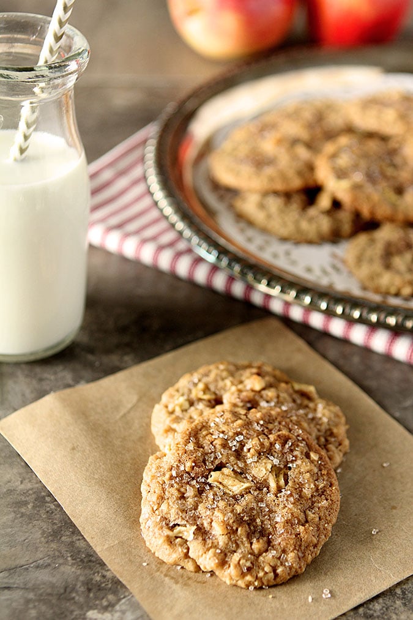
Looking at this photo, what's the depth of the cookie on parchment near [240, 498]? Tell me briefly.
Its depth is about 40.3 centimeters.

Checking: how far is point [86, 417] from my camera right now? Tell me briefly.
The camera is 45.4 centimeters from point [86, 417].

camera to point [289, 524] distance pls
Tell me briefly.
About 39.7 centimeters from the camera.

what is distance of point [2, 32] to the camera
Tell me briefly.
Estimated at 43.8 centimeters.

What's the depth of point [32, 276] in this frame? Tell me briefly.
45.4 centimeters.

